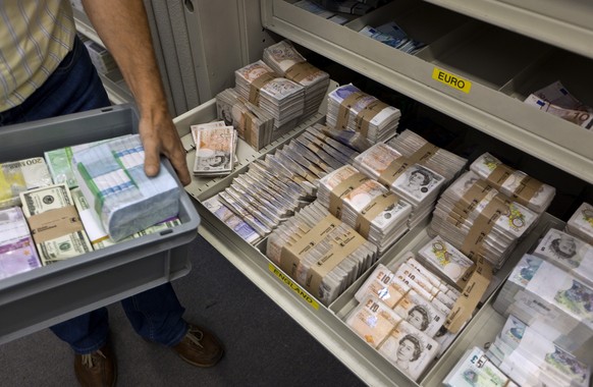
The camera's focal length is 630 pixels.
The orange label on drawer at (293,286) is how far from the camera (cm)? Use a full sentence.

The camera sees the orange label on drawer at (293,286) at a depth of 87.6 cm.

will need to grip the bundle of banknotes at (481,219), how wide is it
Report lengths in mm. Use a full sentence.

The bundle of banknotes at (481,219) has a width of 132 mm.

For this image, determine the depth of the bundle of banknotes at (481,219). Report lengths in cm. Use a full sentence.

The distance from the camera to the bundle of banknotes at (481,219) is 91.9 cm.

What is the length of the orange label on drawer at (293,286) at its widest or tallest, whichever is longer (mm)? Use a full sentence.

From one end to the other, the orange label on drawer at (293,286) is roughly 92 mm.

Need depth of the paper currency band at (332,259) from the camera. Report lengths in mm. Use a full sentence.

Looking through the camera, the paper currency band at (332,259) is about 905 mm away.

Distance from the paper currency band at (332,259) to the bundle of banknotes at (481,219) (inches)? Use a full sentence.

Going straight from the bundle of banknotes at (481,219) to the paper currency band at (332,259) covers 8.8 in.

